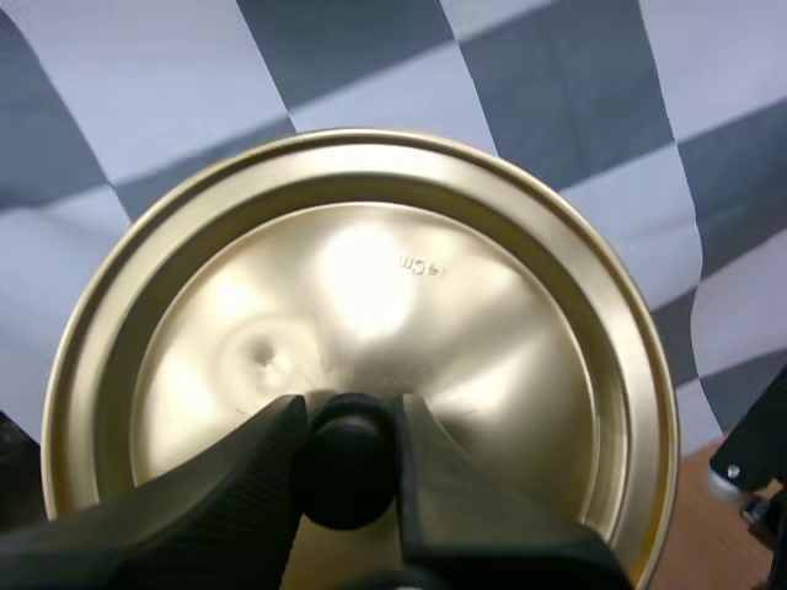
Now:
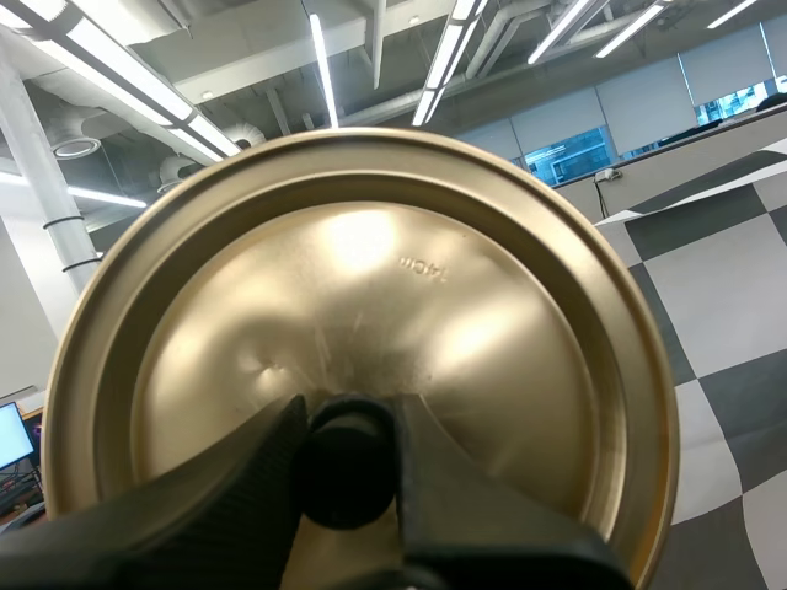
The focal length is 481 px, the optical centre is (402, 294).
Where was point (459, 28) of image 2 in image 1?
out of view
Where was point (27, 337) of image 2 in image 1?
out of view
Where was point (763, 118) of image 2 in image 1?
out of view
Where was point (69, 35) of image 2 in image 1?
out of view
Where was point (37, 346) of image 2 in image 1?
out of view
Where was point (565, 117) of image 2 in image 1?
out of view
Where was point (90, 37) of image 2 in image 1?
out of view
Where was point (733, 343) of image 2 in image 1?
[728, 91]
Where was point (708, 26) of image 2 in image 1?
out of view
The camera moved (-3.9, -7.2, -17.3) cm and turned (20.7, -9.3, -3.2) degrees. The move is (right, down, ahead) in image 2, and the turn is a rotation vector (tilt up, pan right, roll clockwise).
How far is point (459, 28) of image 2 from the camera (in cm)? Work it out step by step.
Match in image 1: out of view, so can't triangulate
Depth by eye: about 295.8 cm
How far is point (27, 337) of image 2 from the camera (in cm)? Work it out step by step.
Match in image 1: out of view, so can't triangulate
Depth by eye: about 376.1 cm
